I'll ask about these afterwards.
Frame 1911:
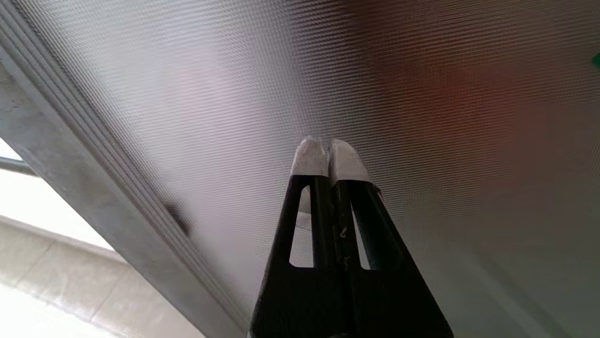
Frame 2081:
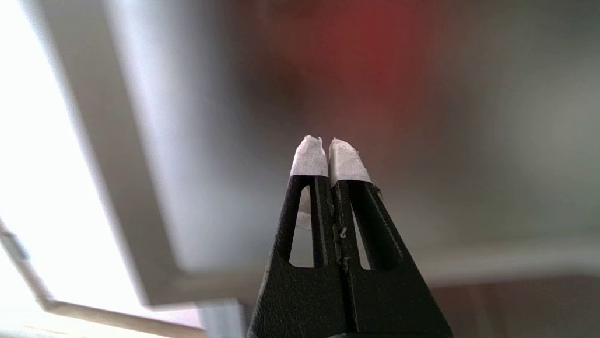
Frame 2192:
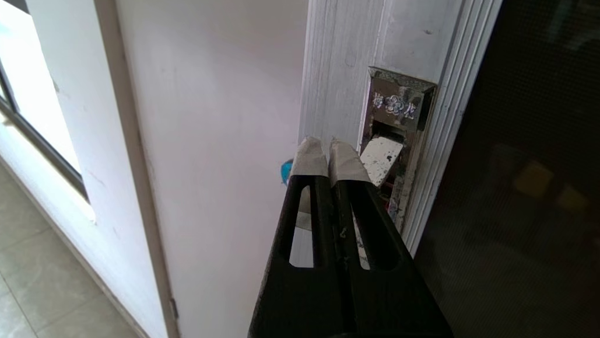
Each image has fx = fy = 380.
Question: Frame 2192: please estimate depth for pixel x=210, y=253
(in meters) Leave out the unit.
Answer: 0.84

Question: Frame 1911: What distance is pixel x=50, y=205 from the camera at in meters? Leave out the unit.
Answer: 1.71

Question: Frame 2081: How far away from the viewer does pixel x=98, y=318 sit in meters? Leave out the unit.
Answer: 1.11

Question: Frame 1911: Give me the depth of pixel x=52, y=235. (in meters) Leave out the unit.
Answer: 2.03

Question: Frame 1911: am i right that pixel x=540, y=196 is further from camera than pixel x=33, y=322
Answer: No

